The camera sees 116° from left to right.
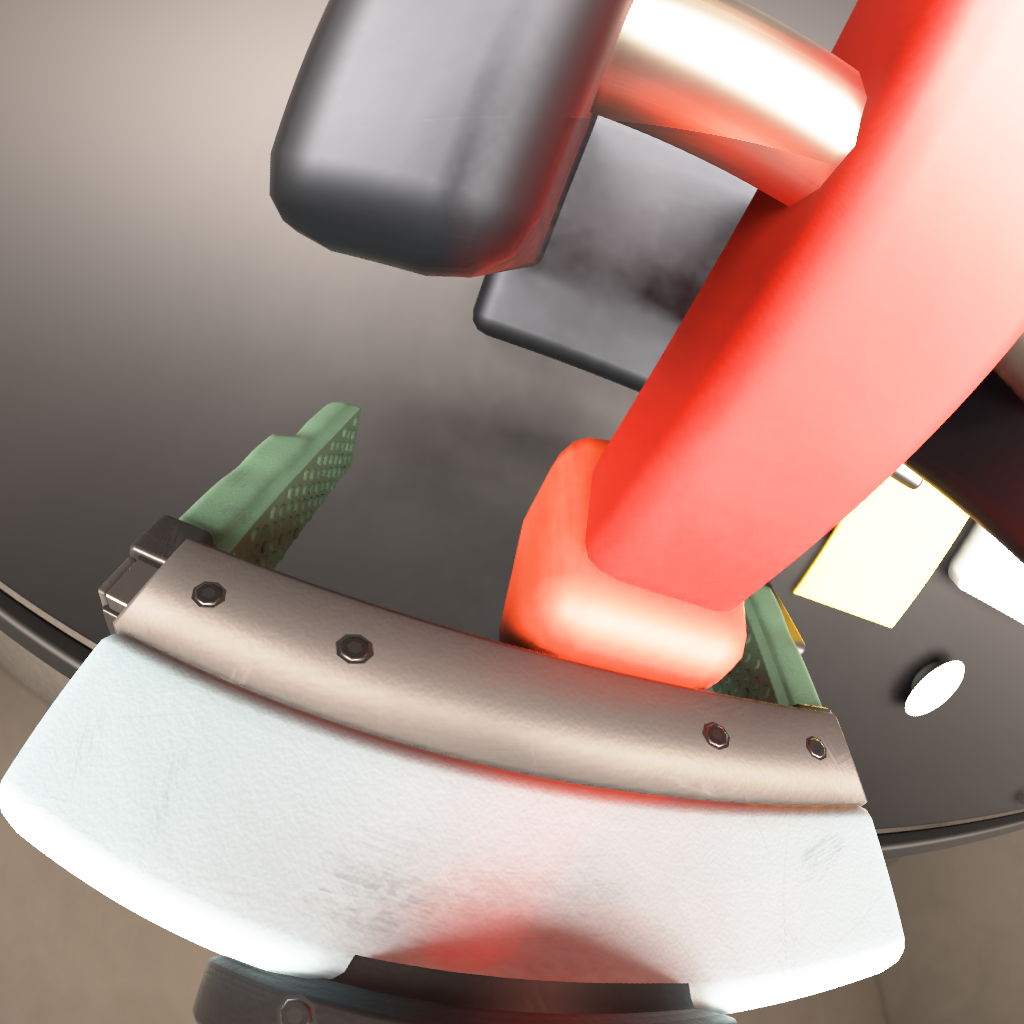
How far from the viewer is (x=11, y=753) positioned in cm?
153.0

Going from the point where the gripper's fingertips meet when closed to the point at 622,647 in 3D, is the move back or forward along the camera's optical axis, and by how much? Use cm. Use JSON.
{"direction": "back", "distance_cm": 8.8}

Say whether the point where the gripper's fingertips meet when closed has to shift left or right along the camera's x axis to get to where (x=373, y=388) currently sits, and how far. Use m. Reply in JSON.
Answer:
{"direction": "left", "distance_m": 0.068}

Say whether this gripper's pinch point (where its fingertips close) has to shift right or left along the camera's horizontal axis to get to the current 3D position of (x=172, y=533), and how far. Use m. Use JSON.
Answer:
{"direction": "left", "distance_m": 0.064}

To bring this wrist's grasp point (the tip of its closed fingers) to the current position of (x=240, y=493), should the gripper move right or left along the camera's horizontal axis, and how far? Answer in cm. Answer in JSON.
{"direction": "left", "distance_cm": 6.1}

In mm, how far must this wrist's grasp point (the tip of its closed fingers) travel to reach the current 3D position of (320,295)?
135

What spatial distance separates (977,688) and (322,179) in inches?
21.50

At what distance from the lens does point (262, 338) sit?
207 millimetres

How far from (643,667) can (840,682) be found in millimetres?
327

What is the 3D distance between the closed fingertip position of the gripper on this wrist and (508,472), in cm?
8.2

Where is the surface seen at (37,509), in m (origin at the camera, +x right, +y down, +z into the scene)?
(-0.366, -0.002, 0.267)

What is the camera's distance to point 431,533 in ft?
0.82

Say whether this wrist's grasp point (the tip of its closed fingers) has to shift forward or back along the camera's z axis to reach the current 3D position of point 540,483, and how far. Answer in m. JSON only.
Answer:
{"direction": "forward", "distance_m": 0.082}

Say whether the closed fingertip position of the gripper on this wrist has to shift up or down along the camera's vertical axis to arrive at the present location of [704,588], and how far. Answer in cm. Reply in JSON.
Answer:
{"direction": "down", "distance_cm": 1.7}

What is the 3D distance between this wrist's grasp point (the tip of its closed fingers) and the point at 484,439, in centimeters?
8.0

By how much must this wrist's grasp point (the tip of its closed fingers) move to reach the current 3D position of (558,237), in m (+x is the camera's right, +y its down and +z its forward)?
(0.010, -0.089, 0.004)

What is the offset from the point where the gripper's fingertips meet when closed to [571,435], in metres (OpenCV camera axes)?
(0.021, -0.028, 0.070)

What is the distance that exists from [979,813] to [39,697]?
12.644ft

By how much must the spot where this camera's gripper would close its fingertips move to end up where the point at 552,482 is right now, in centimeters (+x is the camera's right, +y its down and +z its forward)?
(0.1, 0.2, -7.1)

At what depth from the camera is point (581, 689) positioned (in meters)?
0.06
